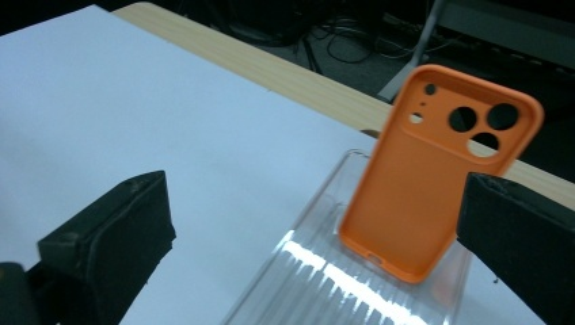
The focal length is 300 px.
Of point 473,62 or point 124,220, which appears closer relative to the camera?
point 124,220

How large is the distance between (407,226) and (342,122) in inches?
7.62

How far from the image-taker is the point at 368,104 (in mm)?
410

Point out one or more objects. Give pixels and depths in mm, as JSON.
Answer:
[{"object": "case", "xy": [434, 183], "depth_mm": 198}]

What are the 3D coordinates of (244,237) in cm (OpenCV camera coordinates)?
(-3.7, 6.6, 25.8)

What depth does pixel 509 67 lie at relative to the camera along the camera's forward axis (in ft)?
5.248

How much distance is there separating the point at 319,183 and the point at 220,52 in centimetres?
30.7

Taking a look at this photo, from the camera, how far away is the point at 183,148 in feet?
1.054

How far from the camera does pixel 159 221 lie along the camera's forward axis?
3.02 inches

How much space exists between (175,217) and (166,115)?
0.465 feet

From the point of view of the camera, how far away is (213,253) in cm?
24.8

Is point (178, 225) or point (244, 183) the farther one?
point (244, 183)

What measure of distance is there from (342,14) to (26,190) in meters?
1.968

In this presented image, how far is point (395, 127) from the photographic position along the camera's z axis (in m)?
0.196

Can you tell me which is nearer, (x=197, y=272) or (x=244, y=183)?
(x=197, y=272)

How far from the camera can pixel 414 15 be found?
171.7 centimetres

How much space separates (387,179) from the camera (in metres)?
0.214

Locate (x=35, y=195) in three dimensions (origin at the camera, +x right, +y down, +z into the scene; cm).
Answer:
(-23.8, 3.2, 27.7)
